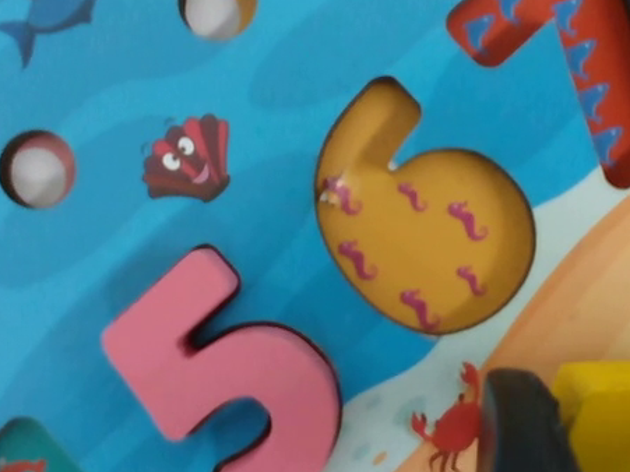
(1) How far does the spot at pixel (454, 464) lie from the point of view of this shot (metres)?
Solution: 0.124
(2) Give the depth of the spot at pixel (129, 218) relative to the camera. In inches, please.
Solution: 5.0
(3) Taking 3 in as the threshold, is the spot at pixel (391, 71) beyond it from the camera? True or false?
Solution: true
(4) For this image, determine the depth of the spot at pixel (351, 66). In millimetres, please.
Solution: 123
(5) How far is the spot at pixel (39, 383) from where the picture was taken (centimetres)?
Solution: 12.8
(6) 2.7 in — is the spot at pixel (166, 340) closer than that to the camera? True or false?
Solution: false
